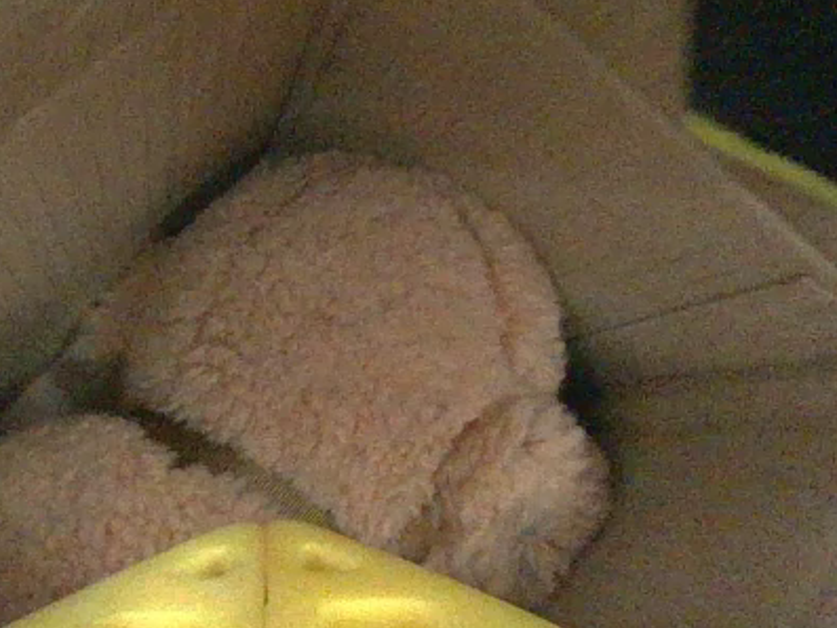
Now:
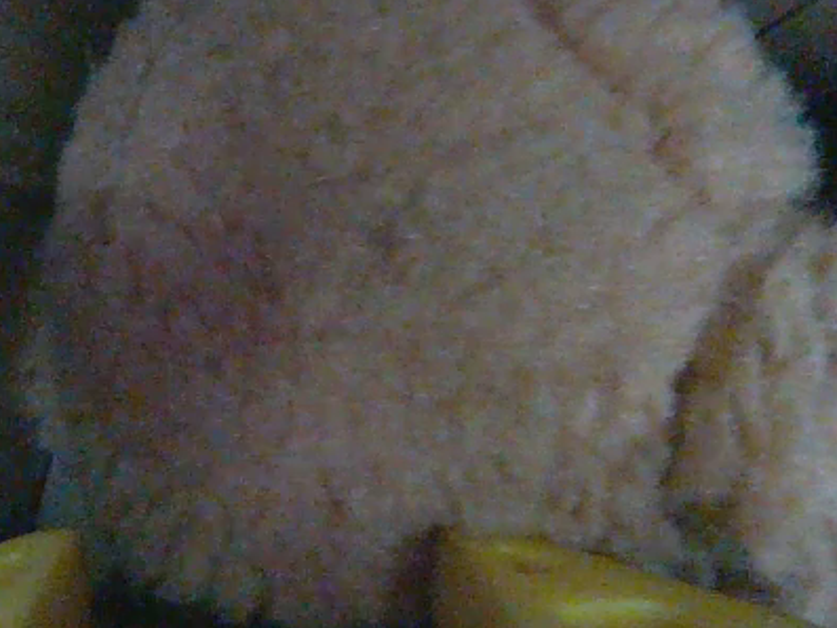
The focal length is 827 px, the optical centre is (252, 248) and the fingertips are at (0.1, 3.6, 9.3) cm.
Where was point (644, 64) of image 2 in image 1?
[514, 299]
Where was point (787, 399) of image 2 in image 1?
[502, 449]
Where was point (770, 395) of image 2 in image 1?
[497, 444]
